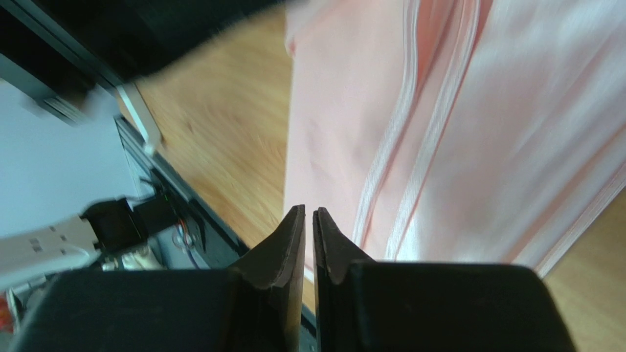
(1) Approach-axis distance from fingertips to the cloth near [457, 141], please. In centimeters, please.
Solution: roughly 2.4 centimeters
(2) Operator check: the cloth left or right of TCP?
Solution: right
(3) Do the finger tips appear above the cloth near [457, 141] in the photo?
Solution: no
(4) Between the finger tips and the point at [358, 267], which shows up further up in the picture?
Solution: the finger tips
